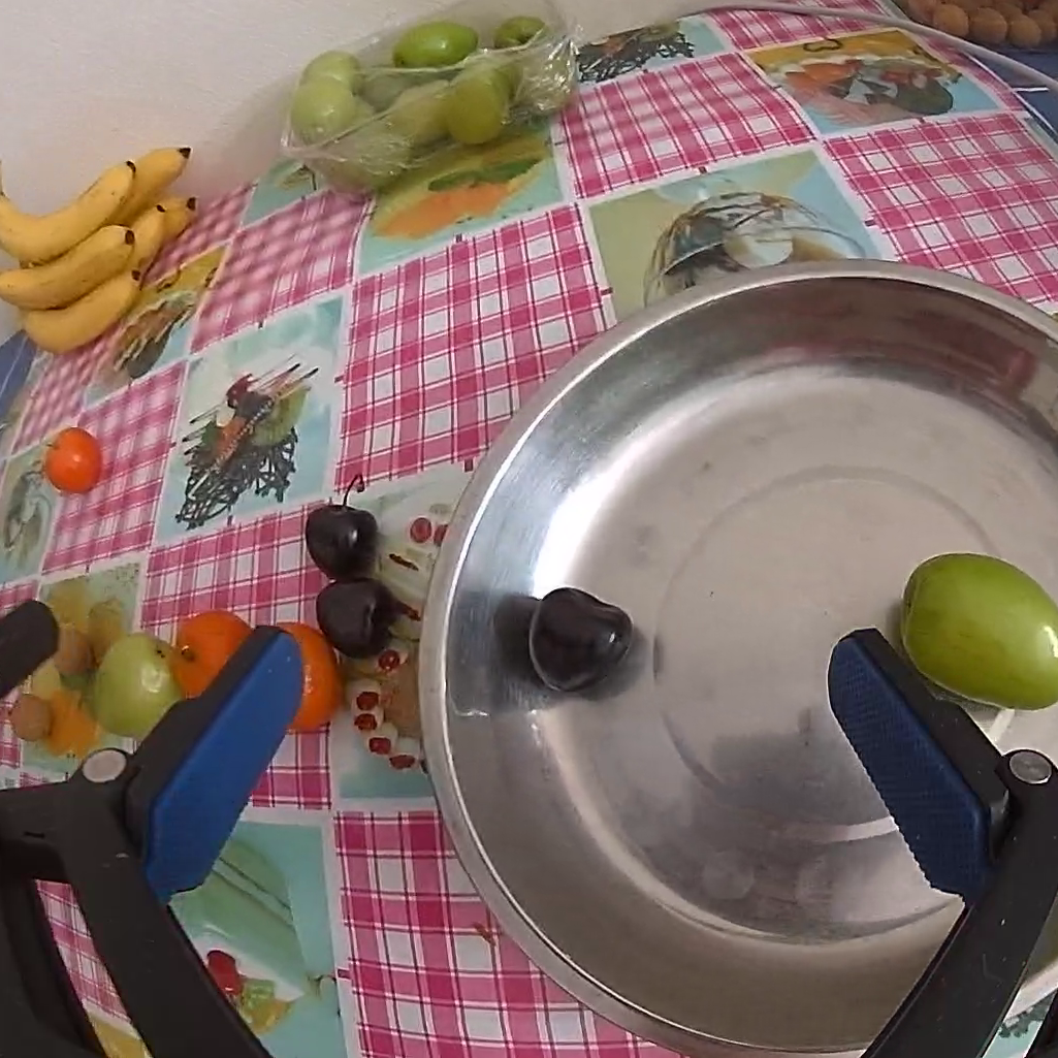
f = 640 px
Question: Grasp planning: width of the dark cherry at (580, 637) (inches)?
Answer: about 1.1 in

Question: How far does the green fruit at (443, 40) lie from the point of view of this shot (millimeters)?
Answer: about 324 mm

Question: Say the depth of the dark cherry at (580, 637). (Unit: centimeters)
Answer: about 16.7 cm

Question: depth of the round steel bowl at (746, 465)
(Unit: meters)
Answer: about 0.200 m

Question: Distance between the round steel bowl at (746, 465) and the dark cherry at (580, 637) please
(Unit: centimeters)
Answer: about 7.9 cm

